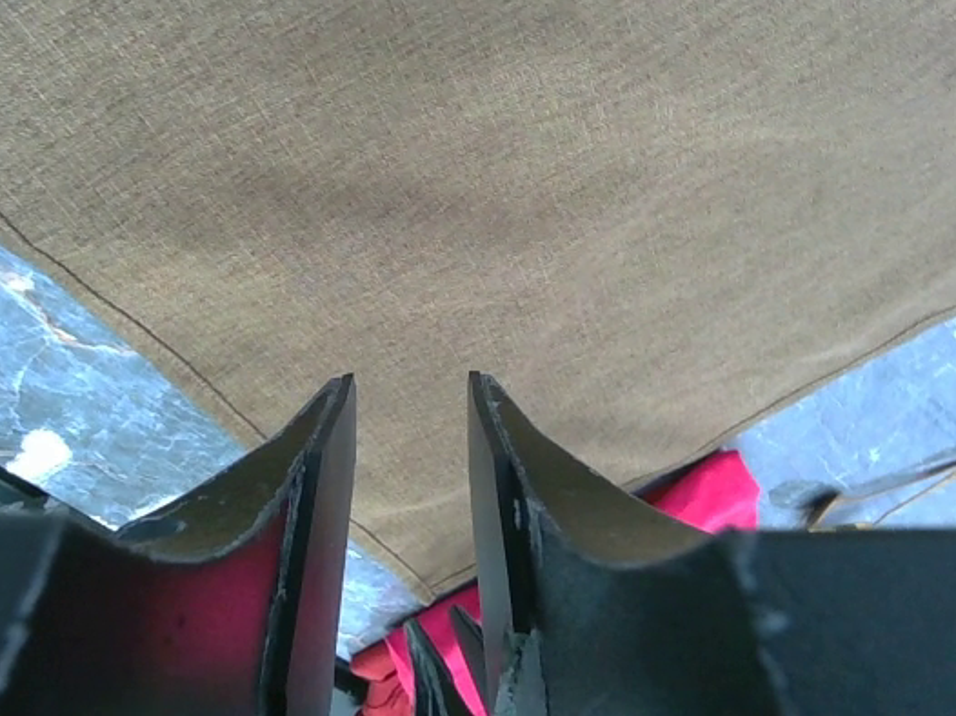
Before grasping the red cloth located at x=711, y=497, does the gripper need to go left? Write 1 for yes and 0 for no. 0
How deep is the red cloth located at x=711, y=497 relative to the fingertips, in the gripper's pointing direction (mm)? 102 mm.
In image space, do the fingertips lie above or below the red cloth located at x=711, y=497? Above.
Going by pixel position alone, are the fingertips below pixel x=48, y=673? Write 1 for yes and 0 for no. 0.
